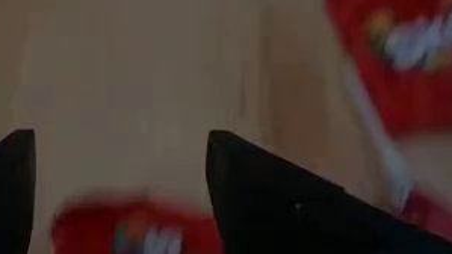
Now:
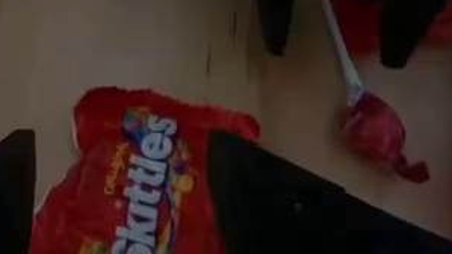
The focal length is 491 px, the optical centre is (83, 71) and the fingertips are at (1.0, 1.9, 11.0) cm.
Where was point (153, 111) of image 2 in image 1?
[150, 228]
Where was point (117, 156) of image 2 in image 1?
out of view
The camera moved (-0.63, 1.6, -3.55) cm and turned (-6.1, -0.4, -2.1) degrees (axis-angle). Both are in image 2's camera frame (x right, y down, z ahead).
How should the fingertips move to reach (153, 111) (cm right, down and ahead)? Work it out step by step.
Match in image 1: (150, 228)
Lens distortion: small
With the camera's turn undone = (150, 228) rotated by (6.1, 0.4, 2.1) degrees = (147, 175)
Parallax in y = 175 - 111 = 64 px
Pixels from centre = 175 - 71 = 104 px
Depth = (focal length × move down - pixels from centre × move ahead) / parallax = (491 × 1.6 - 104 × (-3.55)) / 64 = (785.6 - (-369.2)) / 64 = 1154.8 / 64 = 18.0 cm
Right of the camera = (x - centre x) × depth / focal length = (153 - 83) × 18.0 / 491 = 2.6 cm
Down from the camera = (y - centre y) × depth / focal length = (111 - 71) × 18.0 / 491 = 1.5 cm
Offset = (right, down, depth) - fingertips = (2.6, 1.5, 18.0) - (1.0, 1.9, 11.0) = (1.6, -0.4, 7.0) cm
Is that point where the fingertips would close? no
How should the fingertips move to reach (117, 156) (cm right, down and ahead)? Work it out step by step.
Match in image 1: out of view, so can't triangulate
Depth by eye ≈ 17.2 cm
Right of the camera = (x - centre x) × depth / focal length = (117 - 83) × 17.2 / 491 = 1.2 cm
Down from the camera = (y - centre y) × depth / focal length = (156 - 71) × 17.2 / 491 = 3.0 cm
Offset = (right, down, depth) - fingertips = (1.2, 3.0, 17.2) - (1.0, 1.9, 11.0) = (0.2, 1.1, 6.2) cm
Is that point where the fingertips would close? no
